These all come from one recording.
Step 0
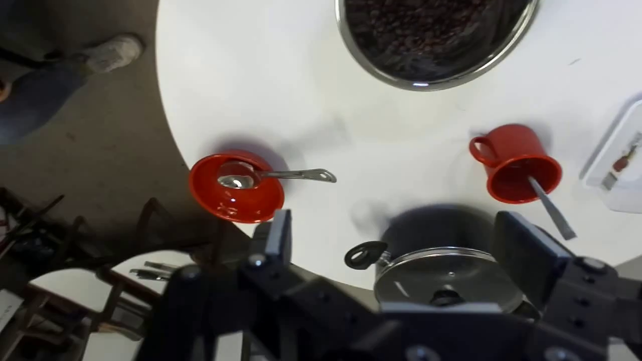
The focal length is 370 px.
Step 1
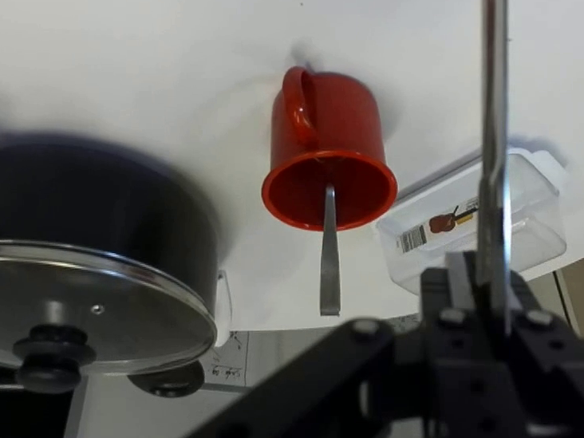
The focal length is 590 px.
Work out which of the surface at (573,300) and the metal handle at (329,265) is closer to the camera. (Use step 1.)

The metal handle at (329,265)

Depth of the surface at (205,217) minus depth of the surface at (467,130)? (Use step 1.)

7.0 cm

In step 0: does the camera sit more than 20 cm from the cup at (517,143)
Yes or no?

Yes

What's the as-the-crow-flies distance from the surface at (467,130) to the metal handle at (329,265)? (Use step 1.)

15.4 cm

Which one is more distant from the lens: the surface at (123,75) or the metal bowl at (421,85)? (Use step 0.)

The surface at (123,75)

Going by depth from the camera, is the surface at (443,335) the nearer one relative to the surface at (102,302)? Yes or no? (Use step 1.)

Yes

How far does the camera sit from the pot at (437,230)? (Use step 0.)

58.7 cm

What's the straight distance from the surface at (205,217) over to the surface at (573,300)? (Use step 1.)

233.1 cm

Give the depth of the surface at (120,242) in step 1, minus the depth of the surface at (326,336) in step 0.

33.1 cm

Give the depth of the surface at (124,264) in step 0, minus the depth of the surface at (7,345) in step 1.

94.2 cm

